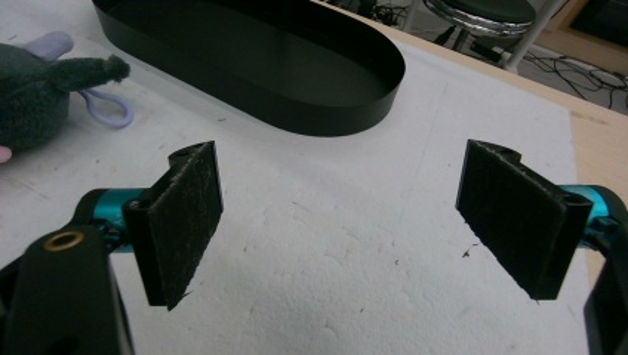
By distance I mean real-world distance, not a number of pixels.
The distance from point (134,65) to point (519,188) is 290 mm.
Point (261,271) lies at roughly 171 mm from the camera.
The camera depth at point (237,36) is 322 mm.
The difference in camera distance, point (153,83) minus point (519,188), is 175 mm.
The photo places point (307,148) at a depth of 236 mm.
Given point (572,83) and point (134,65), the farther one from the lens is point (572,83).
